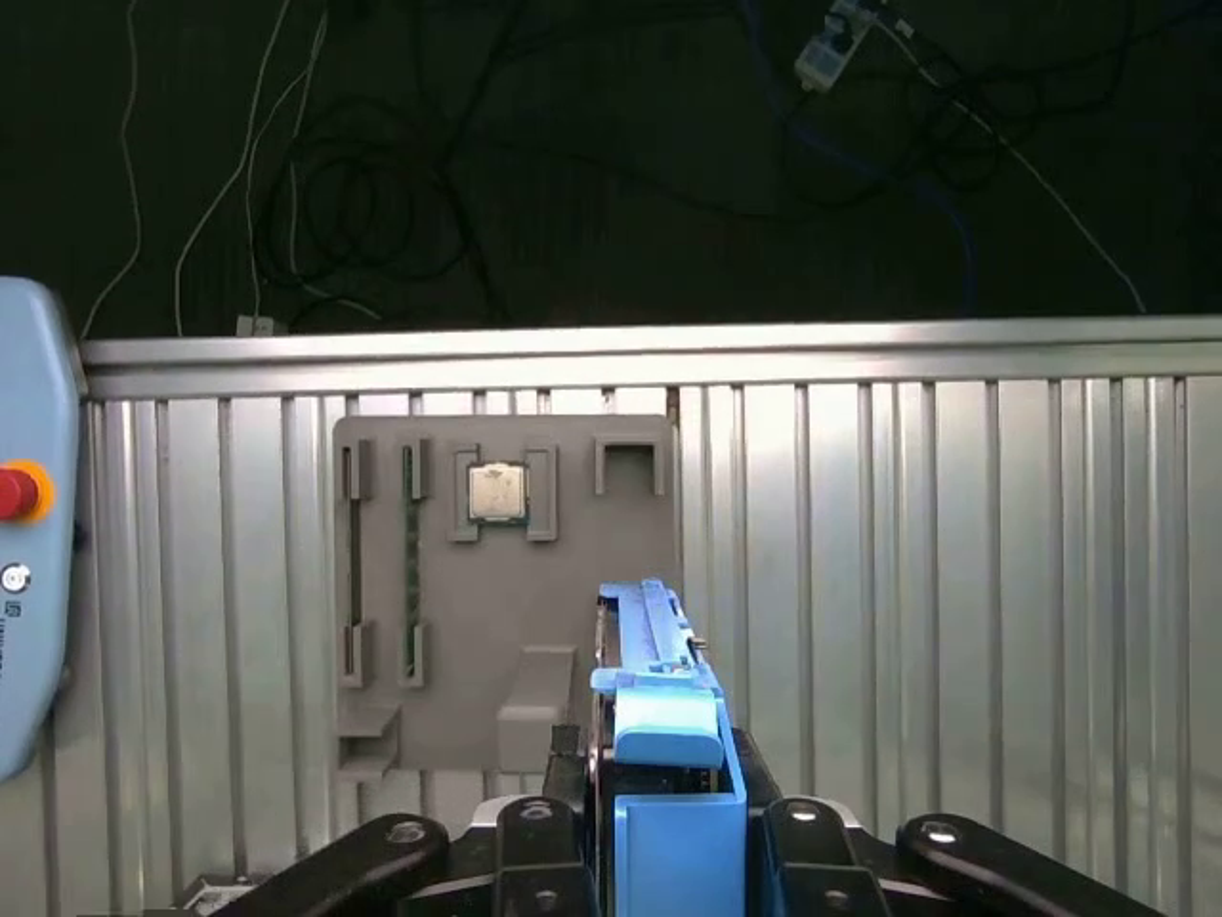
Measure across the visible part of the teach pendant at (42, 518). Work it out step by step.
Actual size: about 25.5 cm
Endpoints: (42, 285), (42, 721)
Size in pixels = 721 - 285 = 436 px
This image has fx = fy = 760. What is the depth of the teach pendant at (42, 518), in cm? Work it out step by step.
Depth = focal length * actual size / size in pixels = 760 * 25.5 / 436 = 44.4 cm
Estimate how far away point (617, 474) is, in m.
0.461
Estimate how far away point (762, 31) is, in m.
1.292
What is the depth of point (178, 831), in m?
0.472
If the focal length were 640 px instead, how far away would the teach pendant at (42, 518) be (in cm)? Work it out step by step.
Depth = focal length * actual size / size in pixels = 640 * 25.5 / 436 = 37.4 cm
